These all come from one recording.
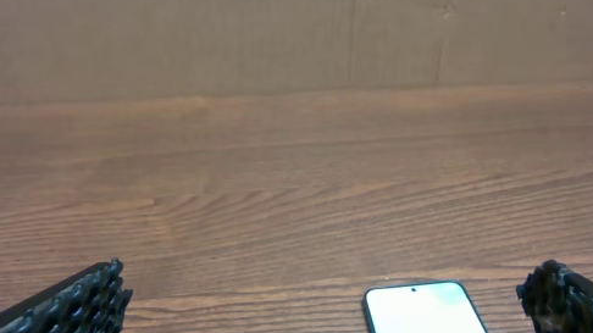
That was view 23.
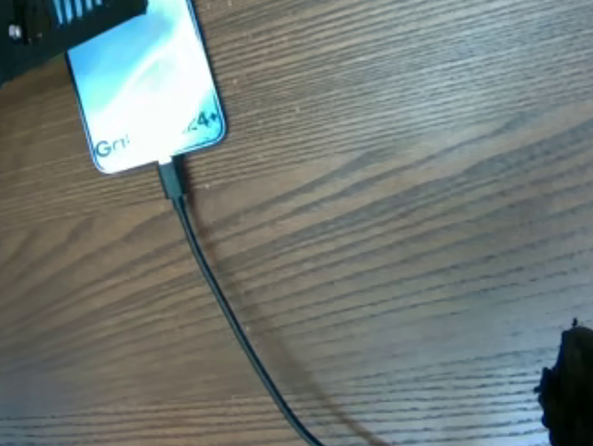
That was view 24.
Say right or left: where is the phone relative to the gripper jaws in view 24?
left

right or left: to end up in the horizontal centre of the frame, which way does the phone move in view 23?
left

